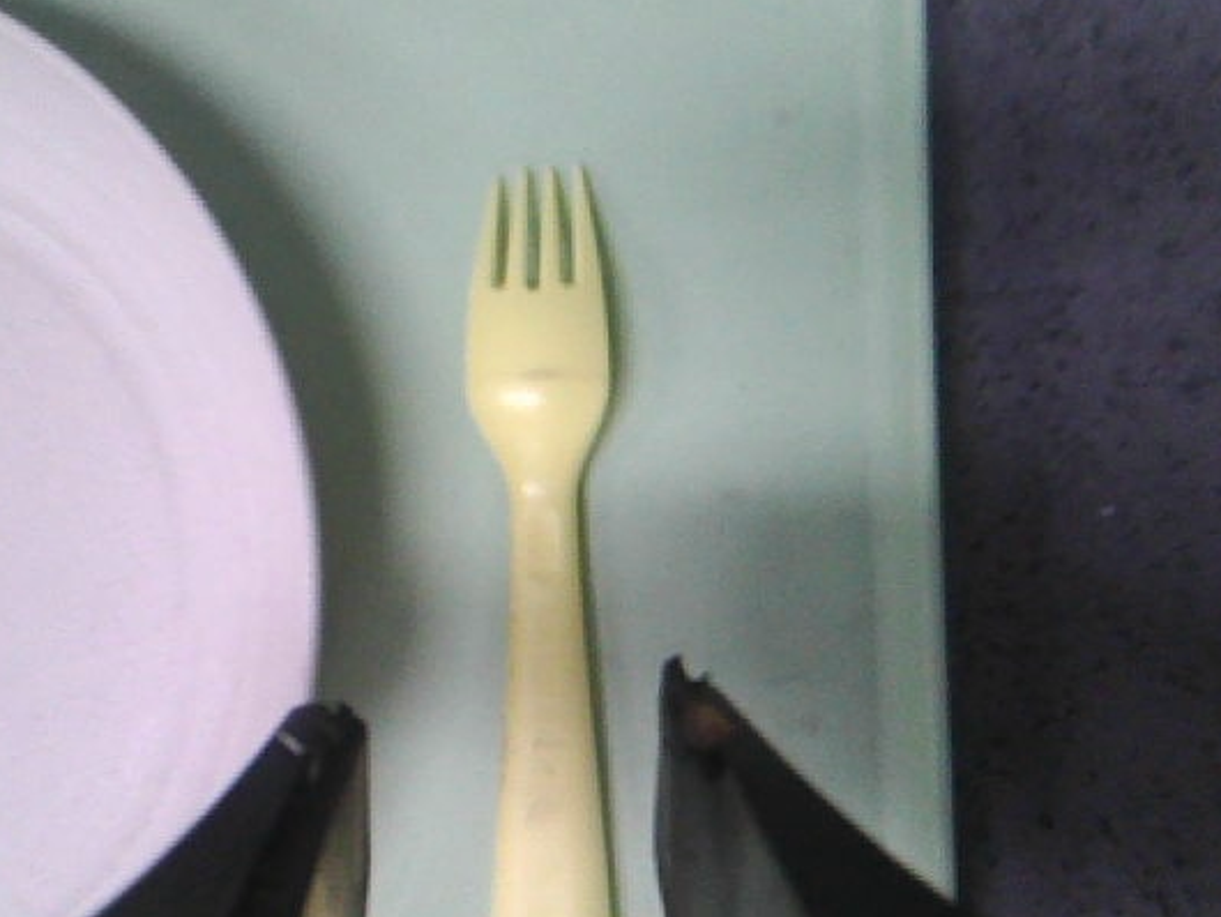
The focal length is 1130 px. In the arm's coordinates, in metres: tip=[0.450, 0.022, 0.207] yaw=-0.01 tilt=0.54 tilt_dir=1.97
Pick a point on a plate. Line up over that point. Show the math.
Plate: at (38, 537)
Where the gripper would land: (623, 713)
Offset right in the picture ≈ -0.110 m
Offset up in the picture ≈ 0.035 m
Picture right, in the arm's axes = (cos(yaw), sin(yaw)) = (cos(-0.01), sin(-0.01)) = (1.000, -0.010)
Picture up, in the arm's axes = (-sin(yaw), cos(yaw)) = (0.010, 1.000)
Move = offset right * picture right + offset up * picture up = -0.110 * (1.000, -0.010) + 0.035 * (0.010, 1.000) = (-0.110, 0.036) m
New position = tip + move = (0.450, 0.022) + (-0.110, 0.036) = (0.340, 0.058) m
Length of the move = sqrt((-0.110)^2 + 0.036^2) = 0.116 m
Lined up before the move (within 0.02 m)? 0.116 >= 0.02, so no
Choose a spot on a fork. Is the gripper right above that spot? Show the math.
Fork: at (540, 314)
Where the gripper would land: (623, 713)
Offset right in the picture ≈ -0.010 m
Offset up in the picture ≈ 0.070 m
Picture right, in the arm's axes = (cos(yaw), sin(yaw)) = (cos(-0.01), sin(-0.01)) = (1.000, -0.010)
Picture up, in the arm's axes = (-sin(yaw), cos(yaw)) = (0.010, 1.000)
Move = offset right * picture right + offset up * picture up = -0.010 * (1.000, -0.010) + 0.070 * (0.010, 1.000) = (-0.009, 0.070) m
New position = tip + move = (0.450, 0.022) + (-0.009, 0.070) = (0.441, 0.092) m
Length of the move = sqrt((-0.009)^2 + 0.070^2) = 0.071 m
Lined up (within 0.02 m)? 0.071 >= 0.02, so no
